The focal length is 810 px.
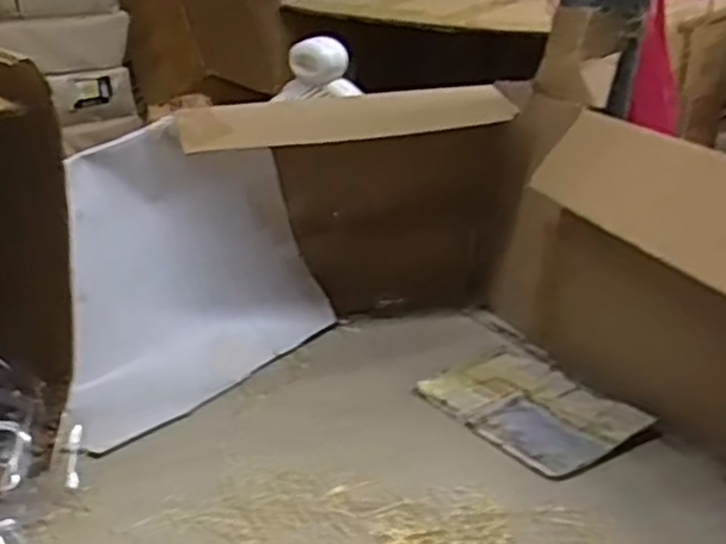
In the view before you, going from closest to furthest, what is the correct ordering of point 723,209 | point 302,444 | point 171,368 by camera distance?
point 723,209, point 302,444, point 171,368

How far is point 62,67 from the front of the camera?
2.392m

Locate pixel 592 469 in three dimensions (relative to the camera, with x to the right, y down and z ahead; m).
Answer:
(0.194, 0.171, 0.714)

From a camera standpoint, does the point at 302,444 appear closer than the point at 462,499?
No

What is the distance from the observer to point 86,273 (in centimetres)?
85.0

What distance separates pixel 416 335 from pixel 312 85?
18.01 inches

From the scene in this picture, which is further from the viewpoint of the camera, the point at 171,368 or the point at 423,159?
the point at 423,159

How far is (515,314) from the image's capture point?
1.015 meters

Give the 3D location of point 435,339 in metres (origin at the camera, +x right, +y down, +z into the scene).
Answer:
(0.080, 0.080, 0.954)

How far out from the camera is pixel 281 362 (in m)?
0.905

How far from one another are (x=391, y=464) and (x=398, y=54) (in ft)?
4.816

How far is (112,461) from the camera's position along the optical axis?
691 mm

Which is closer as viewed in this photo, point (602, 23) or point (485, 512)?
point (485, 512)

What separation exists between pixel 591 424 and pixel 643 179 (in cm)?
23.2

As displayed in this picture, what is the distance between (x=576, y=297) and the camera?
35.01 inches

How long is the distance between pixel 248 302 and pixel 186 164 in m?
0.170

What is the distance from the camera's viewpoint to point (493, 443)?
29.65 inches

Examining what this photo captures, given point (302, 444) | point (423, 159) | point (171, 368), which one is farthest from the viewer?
point (423, 159)

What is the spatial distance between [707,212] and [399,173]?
469 mm

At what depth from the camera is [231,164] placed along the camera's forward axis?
90.9 centimetres

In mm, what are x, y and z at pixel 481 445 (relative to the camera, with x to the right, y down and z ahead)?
(106, 160, 749)

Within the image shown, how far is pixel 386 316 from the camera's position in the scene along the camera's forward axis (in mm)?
1031

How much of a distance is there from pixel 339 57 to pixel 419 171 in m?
0.276
